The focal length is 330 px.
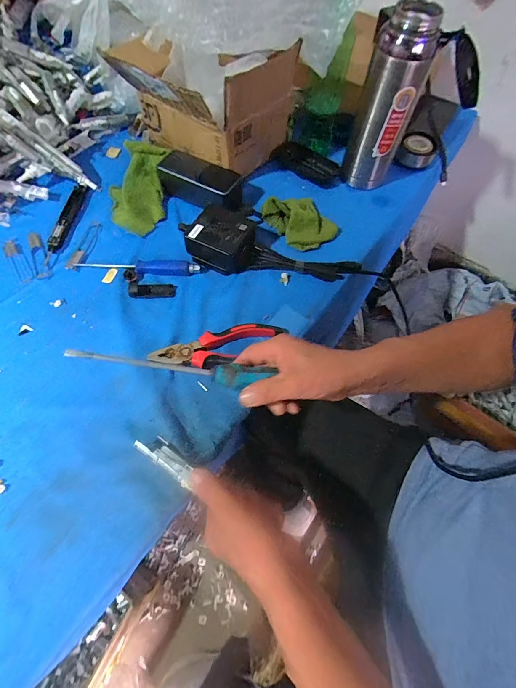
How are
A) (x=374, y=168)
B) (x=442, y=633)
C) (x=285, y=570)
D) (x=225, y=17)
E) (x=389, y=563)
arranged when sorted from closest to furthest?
(x=285, y=570), (x=442, y=633), (x=389, y=563), (x=225, y=17), (x=374, y=168)

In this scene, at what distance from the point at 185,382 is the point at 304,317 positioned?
0.178m

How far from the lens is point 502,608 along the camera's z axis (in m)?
0.260

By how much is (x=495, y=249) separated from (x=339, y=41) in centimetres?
70.4

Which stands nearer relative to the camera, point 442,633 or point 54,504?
point 442,633

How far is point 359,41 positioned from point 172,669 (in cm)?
133.7

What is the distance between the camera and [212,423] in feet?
1.247

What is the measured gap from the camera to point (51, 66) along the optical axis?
57.6cm

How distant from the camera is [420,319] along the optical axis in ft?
3.335

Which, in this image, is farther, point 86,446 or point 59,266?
point 59,266

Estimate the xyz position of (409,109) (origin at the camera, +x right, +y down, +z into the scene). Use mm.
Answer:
(206, -322, 442)

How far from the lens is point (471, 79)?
44.1 centimetres

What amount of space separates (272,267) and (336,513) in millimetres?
361

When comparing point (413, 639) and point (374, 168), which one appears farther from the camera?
point (374, 168)

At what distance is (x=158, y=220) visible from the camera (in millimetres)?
506

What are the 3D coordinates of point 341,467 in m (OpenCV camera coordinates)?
(0.126, 0.185, 0.495)

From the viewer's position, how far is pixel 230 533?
283 mm

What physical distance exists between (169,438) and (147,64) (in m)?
0.616

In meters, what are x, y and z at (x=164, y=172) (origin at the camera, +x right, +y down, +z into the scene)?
(-0.145, -0.266, 0.500)

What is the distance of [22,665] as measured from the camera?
289mm

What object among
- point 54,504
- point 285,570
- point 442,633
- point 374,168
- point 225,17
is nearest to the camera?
point 285,570

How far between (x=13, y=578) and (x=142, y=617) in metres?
0.641

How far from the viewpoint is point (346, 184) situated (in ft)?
1.818
